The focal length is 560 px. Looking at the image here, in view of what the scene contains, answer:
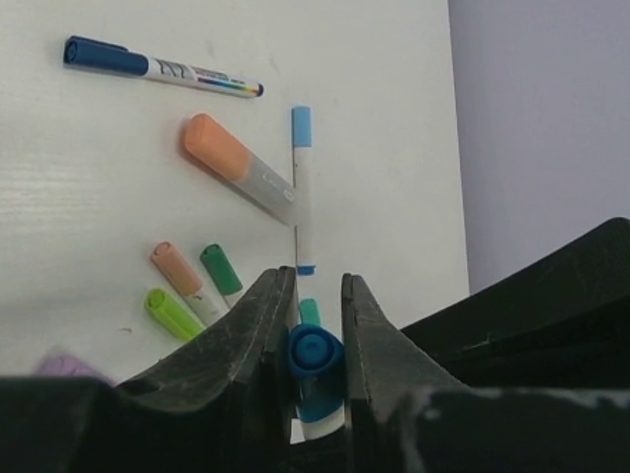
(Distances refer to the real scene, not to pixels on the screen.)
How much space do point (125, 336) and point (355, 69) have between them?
32.6cm

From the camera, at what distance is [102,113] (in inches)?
10.40

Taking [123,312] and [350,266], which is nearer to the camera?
[123,312]

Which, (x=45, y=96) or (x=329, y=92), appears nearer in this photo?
(x=45, y=96)

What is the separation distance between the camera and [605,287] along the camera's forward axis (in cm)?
13.7

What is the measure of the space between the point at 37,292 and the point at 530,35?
2.420ft

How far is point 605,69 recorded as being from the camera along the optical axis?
71.3cm

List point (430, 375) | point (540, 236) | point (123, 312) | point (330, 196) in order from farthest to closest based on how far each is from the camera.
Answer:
point (540, 236) → point (330, 196) → point (123, 312) → point (430, 375)

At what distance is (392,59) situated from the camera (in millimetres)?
573

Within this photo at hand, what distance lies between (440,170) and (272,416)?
2.076ft

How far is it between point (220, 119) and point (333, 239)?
15.1 centimetres

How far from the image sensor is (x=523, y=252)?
2.597ft

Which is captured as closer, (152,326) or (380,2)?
(152,326)

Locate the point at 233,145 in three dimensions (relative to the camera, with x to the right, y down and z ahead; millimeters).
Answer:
(-46, -52, 318)

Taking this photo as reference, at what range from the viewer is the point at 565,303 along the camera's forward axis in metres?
0.142

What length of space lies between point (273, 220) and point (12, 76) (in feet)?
0.613

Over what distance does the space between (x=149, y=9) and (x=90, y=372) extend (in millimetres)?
183

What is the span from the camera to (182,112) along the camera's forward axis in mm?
309

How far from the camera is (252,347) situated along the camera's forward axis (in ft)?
0.303

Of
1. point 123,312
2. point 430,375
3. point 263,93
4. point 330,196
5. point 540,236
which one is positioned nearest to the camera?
point 430,375

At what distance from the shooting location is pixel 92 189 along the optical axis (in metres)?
0.258

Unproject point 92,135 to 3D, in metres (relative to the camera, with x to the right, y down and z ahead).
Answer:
(-0.102, -0.047, 0.259)

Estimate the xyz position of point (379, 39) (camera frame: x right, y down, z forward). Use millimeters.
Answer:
(64, -195, 546)
